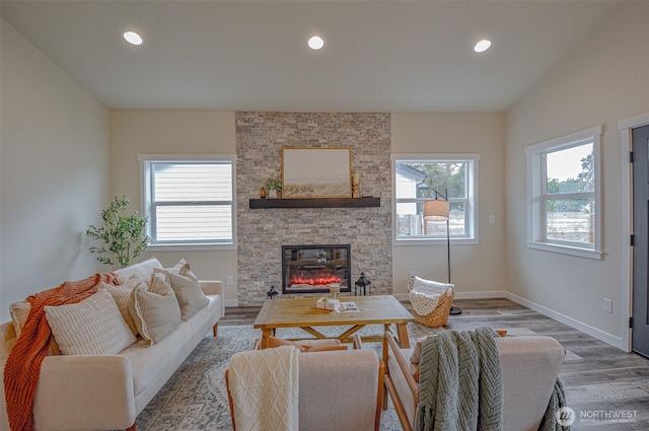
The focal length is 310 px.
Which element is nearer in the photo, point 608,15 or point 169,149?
point 608,15

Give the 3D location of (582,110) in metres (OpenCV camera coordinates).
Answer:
(2.73, -1.12, 3.25)

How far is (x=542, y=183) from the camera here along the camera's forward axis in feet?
13.1

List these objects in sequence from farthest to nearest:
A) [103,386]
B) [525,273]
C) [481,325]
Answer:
[525,273], [481,325], [103,386]

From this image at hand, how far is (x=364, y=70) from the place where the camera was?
355 cm

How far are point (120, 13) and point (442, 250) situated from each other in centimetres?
460

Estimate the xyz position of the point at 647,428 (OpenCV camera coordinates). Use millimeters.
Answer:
(1926, 1270, 1831)

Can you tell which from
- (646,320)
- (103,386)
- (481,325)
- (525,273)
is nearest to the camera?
(103,386)

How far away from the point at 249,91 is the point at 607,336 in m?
4.66

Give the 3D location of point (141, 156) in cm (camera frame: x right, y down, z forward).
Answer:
(-250, -80, 420)

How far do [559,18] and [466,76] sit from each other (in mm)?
940

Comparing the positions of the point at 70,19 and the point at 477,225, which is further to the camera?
the point at 477,225

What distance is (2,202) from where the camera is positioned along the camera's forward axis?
8.53ft

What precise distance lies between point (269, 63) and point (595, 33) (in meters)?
3.36

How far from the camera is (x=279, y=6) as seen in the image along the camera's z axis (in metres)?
2.79

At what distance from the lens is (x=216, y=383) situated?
7.71ft

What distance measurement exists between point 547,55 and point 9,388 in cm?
521

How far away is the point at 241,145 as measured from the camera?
427 centimetres

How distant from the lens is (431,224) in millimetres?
4637

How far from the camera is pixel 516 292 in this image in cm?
432

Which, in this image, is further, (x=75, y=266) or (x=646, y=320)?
(x=75, y=266)

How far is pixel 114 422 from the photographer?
5.38 feet

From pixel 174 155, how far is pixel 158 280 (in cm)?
239
